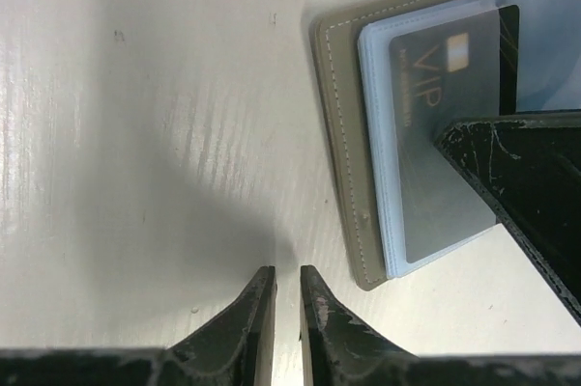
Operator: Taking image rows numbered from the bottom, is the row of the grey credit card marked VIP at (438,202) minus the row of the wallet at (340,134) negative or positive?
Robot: Negative
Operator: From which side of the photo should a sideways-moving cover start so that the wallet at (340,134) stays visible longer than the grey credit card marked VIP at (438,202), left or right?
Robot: Right
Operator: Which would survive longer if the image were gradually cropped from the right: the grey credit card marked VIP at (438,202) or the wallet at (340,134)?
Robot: The wallet
